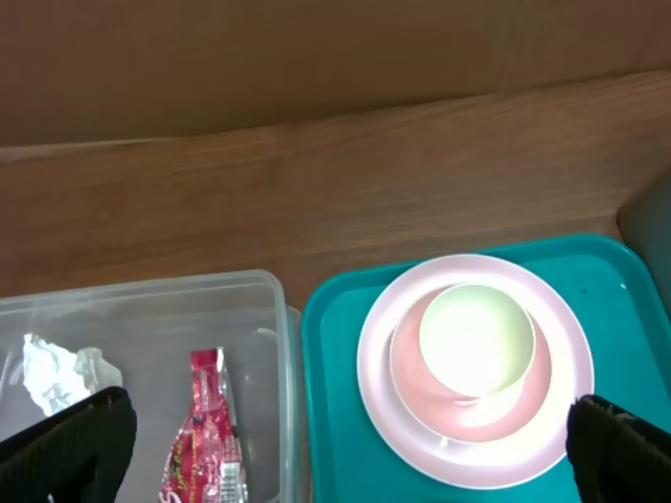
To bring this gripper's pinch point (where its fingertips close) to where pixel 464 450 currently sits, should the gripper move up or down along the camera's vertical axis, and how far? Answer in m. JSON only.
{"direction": "down", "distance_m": 0.120}

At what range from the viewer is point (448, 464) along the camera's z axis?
342mm

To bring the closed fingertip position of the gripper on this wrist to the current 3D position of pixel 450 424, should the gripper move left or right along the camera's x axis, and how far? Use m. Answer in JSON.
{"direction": "right", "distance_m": 0.086}

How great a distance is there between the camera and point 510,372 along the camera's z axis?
28.5 cm

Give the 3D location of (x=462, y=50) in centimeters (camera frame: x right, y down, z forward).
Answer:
(12.3, -19.5, 43.6)

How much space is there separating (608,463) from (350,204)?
0.396 m

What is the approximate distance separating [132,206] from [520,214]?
16.15 inches

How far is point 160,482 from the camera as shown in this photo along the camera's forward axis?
0.387m

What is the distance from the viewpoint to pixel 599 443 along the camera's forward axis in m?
0.083

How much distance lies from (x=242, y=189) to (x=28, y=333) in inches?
9.46

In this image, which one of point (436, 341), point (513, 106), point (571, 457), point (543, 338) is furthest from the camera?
point (513, 106)

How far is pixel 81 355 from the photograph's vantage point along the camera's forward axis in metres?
0.382

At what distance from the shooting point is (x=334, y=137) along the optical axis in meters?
0.500

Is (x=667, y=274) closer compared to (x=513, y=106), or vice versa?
(x=667, y=274)

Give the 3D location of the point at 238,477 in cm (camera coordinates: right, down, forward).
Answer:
(-7.7, 18.0, 36.2)

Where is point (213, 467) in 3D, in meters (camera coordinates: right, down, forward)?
(-0.097, 0.172, 0.364)

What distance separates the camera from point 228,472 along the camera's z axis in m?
0.363

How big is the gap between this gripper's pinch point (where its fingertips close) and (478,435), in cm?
29.2

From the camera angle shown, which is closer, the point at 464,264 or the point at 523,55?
the point at 464,264

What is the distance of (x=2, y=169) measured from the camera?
561 mm

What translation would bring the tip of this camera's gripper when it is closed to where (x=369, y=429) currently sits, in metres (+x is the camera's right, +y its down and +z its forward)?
(0.026, 0.113, 0.278)

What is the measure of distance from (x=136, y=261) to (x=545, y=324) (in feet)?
1.310

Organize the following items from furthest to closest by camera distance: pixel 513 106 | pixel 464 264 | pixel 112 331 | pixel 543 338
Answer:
pixel 513 106, pixel 112 331, pixel 464 264, pixel 543 338

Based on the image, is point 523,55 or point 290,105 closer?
point 523,55

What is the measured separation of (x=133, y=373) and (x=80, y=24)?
321 mm

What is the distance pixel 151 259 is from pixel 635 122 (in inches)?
20.36

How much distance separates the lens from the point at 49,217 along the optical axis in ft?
1.711
